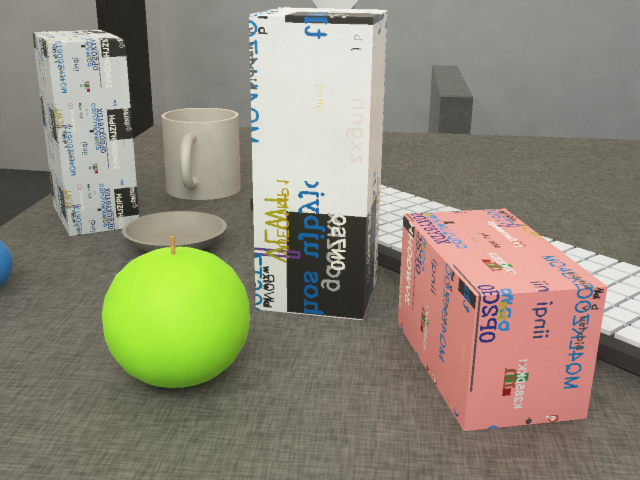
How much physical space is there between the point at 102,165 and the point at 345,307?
269 millimetres

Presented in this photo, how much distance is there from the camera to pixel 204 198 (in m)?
0.75

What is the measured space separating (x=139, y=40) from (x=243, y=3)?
1.759ft

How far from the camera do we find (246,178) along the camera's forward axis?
821 millimetres

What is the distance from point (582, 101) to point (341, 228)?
3.14 m

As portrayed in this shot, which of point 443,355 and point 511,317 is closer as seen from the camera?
point 511,317

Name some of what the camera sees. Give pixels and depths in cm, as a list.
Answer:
- bowl (176, 226): 65.1 cm

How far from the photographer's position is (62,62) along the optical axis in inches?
23.48

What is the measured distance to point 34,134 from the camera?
387.7cm

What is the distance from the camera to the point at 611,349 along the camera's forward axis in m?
0.44

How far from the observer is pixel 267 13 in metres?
0.45

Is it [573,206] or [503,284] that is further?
[573,206]

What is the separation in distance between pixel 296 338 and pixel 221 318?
0.310 feet

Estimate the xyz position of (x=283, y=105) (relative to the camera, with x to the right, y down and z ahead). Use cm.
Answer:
(-2.3, -8.3, 45.9)

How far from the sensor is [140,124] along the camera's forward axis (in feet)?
10.78

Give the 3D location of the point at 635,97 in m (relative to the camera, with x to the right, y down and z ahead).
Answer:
(1.392, -0.629, 3.282)

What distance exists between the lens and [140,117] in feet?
10.77

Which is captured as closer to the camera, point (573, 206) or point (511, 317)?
point (511, 317)
